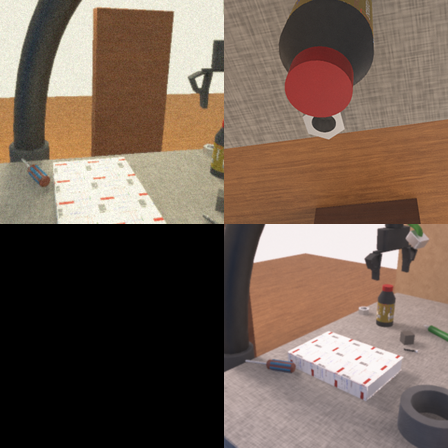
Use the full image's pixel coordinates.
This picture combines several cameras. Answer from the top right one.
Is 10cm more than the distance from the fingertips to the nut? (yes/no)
No
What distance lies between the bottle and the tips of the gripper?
That's about 4.9cm.
